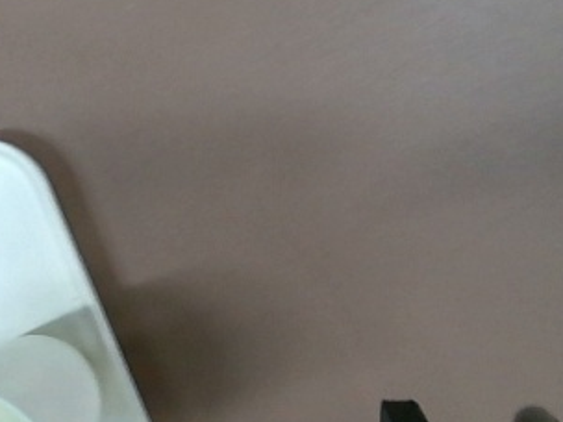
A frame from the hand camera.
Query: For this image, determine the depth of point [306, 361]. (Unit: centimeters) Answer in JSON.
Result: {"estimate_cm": 32.4}
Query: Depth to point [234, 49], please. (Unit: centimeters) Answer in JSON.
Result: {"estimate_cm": 30.2}
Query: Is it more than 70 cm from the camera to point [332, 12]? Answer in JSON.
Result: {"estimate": false}
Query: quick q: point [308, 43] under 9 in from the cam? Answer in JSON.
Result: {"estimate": false}
